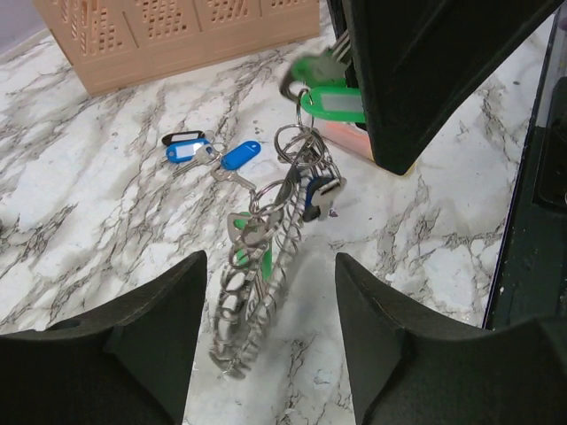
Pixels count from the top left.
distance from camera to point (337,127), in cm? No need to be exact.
37 centimeters
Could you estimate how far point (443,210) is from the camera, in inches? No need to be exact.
12 inches
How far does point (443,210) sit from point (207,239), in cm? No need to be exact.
21 centimeters
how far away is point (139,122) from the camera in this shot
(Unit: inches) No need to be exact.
16 inches
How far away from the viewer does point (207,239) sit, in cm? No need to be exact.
31 centimeters
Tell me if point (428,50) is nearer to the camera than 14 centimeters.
Yep
